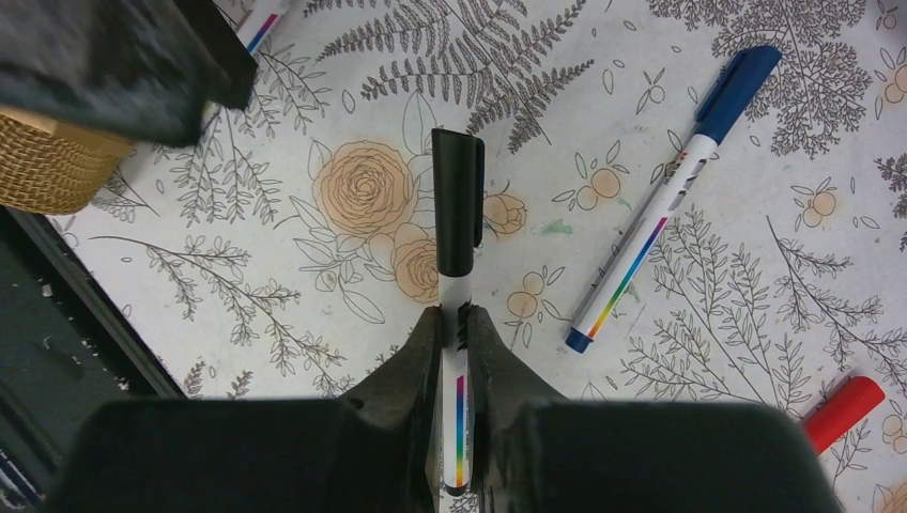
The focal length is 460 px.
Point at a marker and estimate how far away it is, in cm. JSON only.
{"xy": [751, 66], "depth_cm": 18.0}
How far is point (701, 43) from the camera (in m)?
0.187
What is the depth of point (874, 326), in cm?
20.0
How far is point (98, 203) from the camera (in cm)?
18.7
